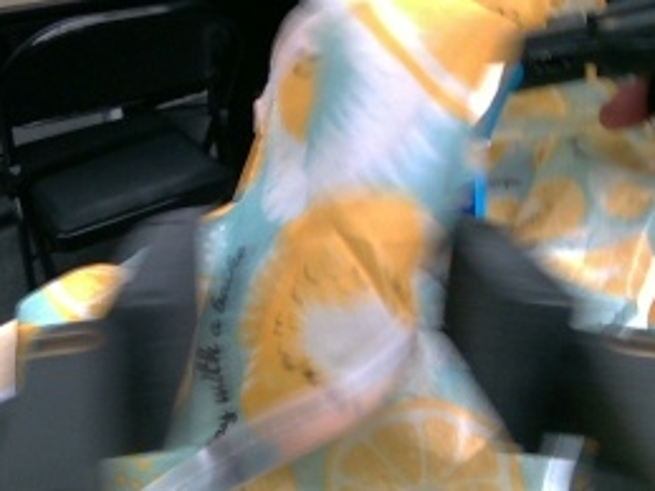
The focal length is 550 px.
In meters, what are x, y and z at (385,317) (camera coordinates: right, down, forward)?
(0.009, 0.012, 0.091)

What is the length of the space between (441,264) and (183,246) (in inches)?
1.74

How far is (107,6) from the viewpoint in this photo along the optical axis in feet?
3.50

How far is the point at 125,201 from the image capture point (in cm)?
102.7

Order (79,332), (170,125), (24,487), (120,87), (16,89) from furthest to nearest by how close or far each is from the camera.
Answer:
(170,125), (120,87), (16,89), (79,332), (24,487)

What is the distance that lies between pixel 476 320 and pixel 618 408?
2.5cm

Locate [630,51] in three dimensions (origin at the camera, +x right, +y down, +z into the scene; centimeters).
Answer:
(11.0, -7.0, 20.9)

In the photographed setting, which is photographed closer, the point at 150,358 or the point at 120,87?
the point at 150,358

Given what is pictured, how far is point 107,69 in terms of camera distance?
0.86 metres

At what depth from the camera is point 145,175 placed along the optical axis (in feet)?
3.59

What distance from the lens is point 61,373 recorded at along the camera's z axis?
0.06 metres

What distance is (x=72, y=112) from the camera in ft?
2.93

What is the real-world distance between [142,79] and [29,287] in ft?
2.33

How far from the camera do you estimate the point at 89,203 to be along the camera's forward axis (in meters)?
1.00

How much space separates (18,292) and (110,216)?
610 mm

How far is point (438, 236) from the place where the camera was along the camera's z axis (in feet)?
0.32

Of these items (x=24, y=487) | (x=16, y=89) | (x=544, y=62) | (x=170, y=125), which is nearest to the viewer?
(x=24, y=487)

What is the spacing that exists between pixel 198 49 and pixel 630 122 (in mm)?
852

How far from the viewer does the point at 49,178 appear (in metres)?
1.06

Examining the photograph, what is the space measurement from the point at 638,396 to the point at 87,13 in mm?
1198

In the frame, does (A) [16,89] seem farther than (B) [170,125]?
No

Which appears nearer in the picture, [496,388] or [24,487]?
[24,487]

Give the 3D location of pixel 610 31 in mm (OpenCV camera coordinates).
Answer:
(104, -79, 211)
